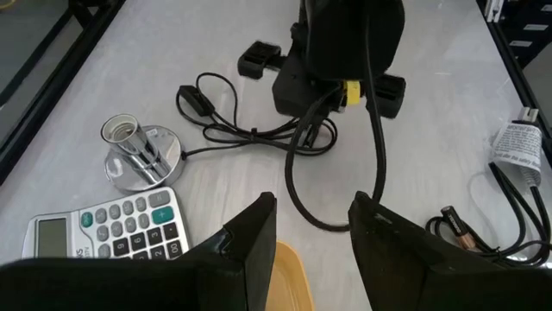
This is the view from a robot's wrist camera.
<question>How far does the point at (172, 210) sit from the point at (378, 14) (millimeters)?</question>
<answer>282 millimeters</answer>
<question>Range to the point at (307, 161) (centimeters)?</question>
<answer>37.0 centimeters</answer>
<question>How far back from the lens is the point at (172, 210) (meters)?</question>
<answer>0.323 meters</answer>
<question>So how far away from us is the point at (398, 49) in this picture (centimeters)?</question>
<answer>48.5 centimeters</answer>
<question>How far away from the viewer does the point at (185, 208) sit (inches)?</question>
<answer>13.3 inches</answer>
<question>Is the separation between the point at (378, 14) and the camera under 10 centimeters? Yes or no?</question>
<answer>no</answer>
